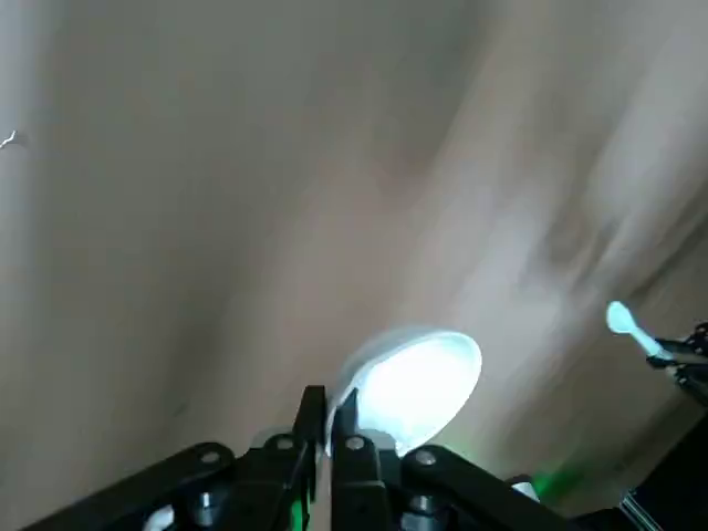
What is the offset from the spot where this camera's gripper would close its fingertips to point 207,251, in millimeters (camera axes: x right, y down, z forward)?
(-113, -67, 195)

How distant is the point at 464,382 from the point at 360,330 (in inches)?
12.10

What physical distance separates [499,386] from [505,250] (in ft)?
0.831

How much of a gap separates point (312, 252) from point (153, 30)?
20.4 centimetres

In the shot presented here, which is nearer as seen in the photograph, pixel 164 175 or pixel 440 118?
pixel 164 175

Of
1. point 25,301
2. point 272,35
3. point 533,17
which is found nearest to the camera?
point 272,35

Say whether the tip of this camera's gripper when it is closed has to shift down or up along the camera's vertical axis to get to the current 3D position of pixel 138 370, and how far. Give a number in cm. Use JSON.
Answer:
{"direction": "down", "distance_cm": 3.8}

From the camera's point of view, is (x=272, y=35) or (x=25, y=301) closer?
(x=272, y=35)

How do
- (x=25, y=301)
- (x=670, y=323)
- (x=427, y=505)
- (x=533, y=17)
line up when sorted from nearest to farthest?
(x=427, y=505)
(x=25, y=301)
(x=533, y=17)
(x=670, y=323)

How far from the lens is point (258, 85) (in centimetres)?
30.2

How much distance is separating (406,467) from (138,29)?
11.38 inches

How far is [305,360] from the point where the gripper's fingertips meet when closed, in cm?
30.7

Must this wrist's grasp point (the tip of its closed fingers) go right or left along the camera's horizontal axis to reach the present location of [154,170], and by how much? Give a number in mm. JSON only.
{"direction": "left", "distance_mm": 135}

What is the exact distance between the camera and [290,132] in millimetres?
327

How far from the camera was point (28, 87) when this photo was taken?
0.833 ft

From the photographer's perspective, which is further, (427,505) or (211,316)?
(211,316)

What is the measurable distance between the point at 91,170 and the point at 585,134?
0.456 meters

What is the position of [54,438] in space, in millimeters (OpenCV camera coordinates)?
(-273, 152, 386)

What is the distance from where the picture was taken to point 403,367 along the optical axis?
154mm

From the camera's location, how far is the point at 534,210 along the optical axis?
1.565 ft

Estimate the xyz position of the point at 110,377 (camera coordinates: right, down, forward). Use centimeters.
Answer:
(-21.7, 9.4, 37.6)

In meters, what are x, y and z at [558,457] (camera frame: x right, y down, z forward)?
(0.420, 0.386, 0.885)

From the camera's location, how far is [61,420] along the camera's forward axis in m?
0.379

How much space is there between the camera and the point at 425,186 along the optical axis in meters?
0.402

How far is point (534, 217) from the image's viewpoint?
482 millimetres

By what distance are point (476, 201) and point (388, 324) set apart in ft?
0.530

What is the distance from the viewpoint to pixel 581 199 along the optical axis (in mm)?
498
